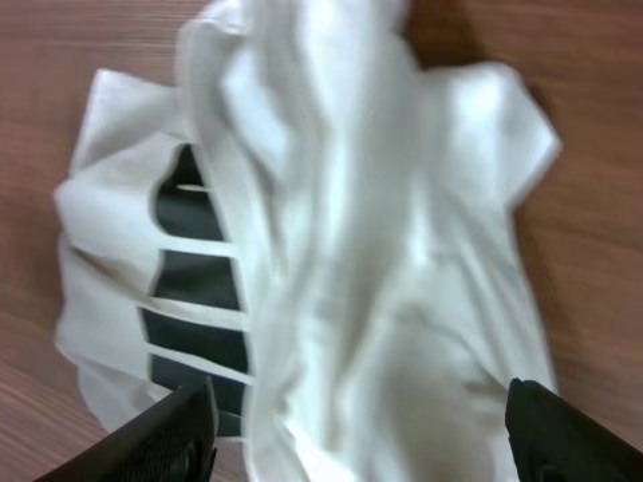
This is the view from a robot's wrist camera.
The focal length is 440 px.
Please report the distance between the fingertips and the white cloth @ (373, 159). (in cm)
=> ~9.1 cm
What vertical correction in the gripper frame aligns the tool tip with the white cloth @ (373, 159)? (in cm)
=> up: 3.2 cm
